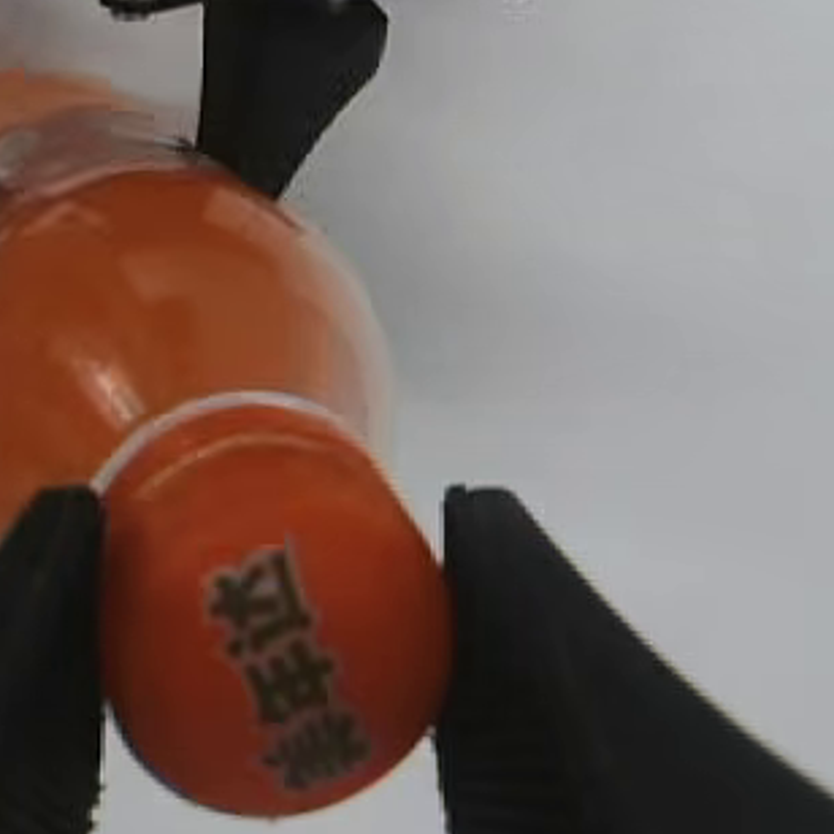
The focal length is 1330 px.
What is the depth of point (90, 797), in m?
0.112
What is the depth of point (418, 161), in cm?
34.9
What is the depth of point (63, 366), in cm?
14.6
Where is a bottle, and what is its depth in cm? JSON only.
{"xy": [142, 337], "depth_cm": 14.4}
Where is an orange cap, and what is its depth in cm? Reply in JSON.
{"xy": [274, 594], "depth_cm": 10.5}
